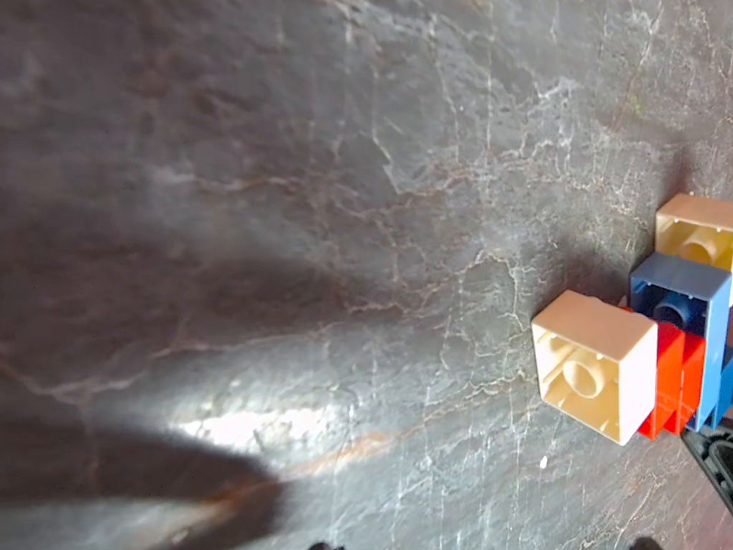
[request] What's the range from the camera to the spot at pixel (x=540, y=126)? Report lengths in millimetres.
[reply] The camera is 121 mm from the spot at pixel (x=540, y=126).
[request] Quick sanity check: the spot at pixel (x=619, y=492) more than 120 mm out from the camera? Reply YES or NO.
[reply] YES
[request] Distance of the spot at pixel (x=136, y=445) from the lens? Report lengths in millimetres.
[reply] 88 mm from the camera.
[request] What is the true 3D distance from the spot at pixel (x=136, y=445) to the spot at pixel (x=287, y=334)? Report lengths in millimetres.
[reply] That's roughly 28 mm.
[request] Please tell me the depth of the spot at pixel (x=705, y=134) as seen from the camera. Report lengths in millimetres.
[reply] Around 176 mm.
[request] From where this photo was taken, how far away is the spot at pixel (x=583, y=398)? Report lengths in millimetres.
[reply] Its depth is about 137 mm.
[request] If I'm looking through this camera, how far away is the spot at pixel (x=393, y=265)? Report lengths in millimetres.
[reply] 107 mm or so.
